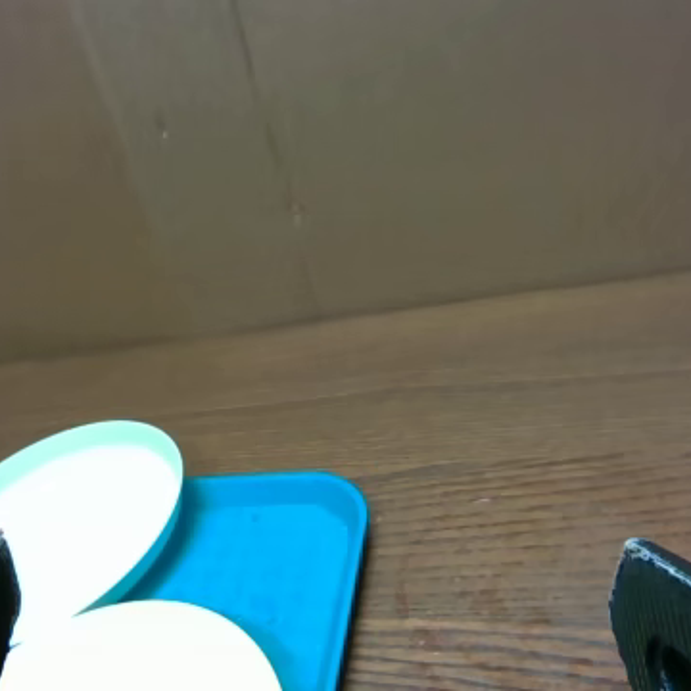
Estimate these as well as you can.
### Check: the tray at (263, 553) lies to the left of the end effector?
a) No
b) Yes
b) Yes

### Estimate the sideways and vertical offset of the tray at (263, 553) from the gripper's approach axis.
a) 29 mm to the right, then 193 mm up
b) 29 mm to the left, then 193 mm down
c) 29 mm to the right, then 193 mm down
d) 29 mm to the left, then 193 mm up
b) 29 mm to the left, then 193 mm down

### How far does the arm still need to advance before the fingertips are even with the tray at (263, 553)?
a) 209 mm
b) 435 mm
a) 209 mm

